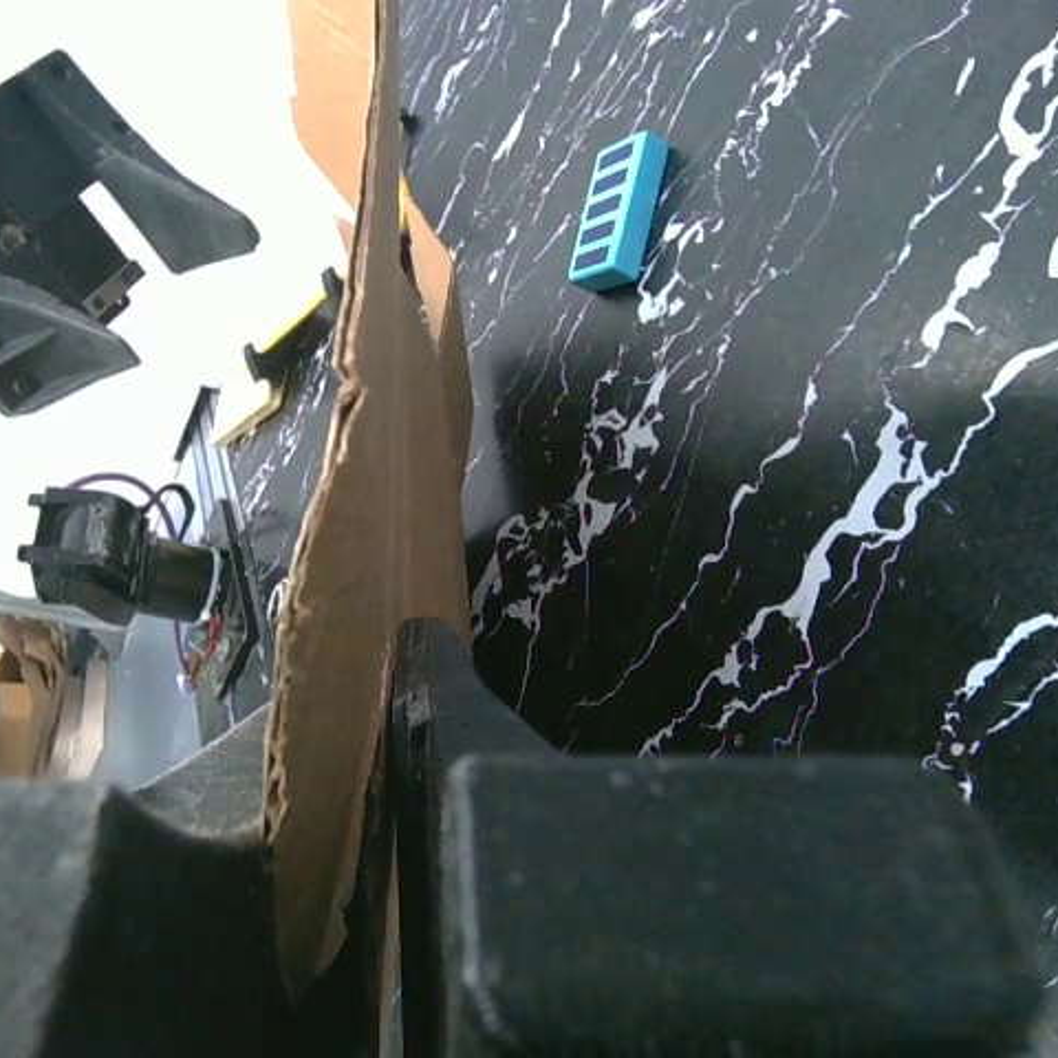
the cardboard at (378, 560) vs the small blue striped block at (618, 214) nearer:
the cardboard
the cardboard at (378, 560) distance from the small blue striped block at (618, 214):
27.7 centimetres
